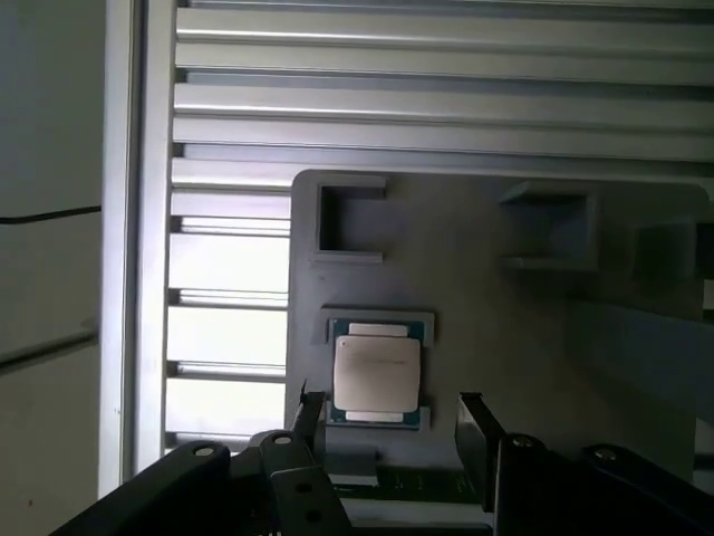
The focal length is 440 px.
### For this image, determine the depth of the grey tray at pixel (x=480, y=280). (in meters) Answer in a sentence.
The camera is separated from the grey tray at pixel (x=480, y=280) by 0.229 meters.

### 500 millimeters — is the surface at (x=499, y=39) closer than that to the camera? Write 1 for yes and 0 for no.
1

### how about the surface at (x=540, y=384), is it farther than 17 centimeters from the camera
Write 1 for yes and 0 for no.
1

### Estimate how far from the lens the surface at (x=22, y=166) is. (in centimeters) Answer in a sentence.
The camera sees the surface at (x=22, y=166) at a depth of 107.5 centimeters.

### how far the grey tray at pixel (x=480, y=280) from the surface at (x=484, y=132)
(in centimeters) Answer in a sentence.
The surface at (x=484, y=132) lies at a distance from the grey tray at pixel (x=480, y=280) of about 7.9 centimeters.

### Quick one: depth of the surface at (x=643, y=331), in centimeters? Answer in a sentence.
In this image, the depth of the surface at (x=643, y=331) is roughly 16.2 centimeters.

